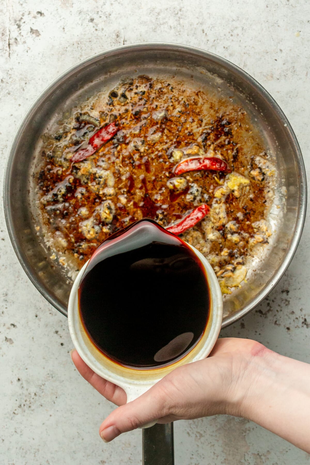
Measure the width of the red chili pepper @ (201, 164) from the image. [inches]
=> 0.5 in
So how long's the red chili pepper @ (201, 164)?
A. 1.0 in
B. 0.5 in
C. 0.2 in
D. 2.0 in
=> D. 2.0 in
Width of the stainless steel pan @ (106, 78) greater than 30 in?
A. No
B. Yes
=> A. No
